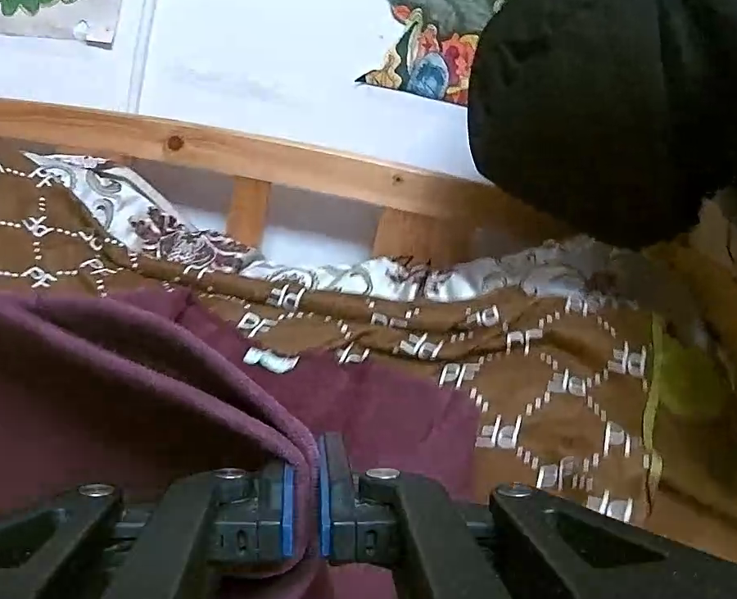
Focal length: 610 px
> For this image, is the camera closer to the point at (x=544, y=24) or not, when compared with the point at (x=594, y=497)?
no
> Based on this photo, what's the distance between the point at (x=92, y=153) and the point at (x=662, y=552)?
Estimated: 808 mm.
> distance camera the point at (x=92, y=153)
It's roughly 734 mm from the lens.
